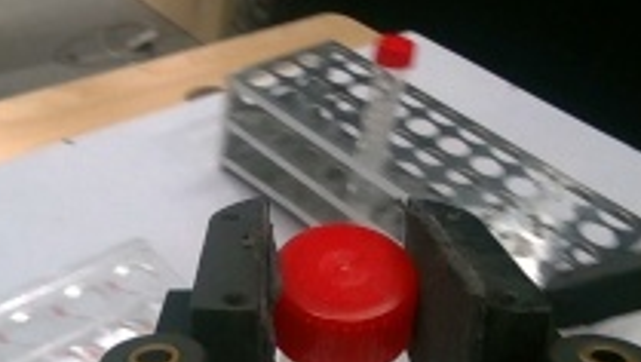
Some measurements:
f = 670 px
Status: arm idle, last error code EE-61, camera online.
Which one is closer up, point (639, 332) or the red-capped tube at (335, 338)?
The red-capped tube at (335, 338) is closer to the camera.
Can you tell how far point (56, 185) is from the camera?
It's roughly 41.7 centimeters from the lens.
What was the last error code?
EE-61
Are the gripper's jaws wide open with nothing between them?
No, there is a round, capped object between the jaws.
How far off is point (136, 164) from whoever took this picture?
Depth: 45.0 centimeters.
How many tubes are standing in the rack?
There is one tube standing in the rack.
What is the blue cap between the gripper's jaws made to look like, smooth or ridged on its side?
The cap between the jaws is red, not blue, and its side is ridged.
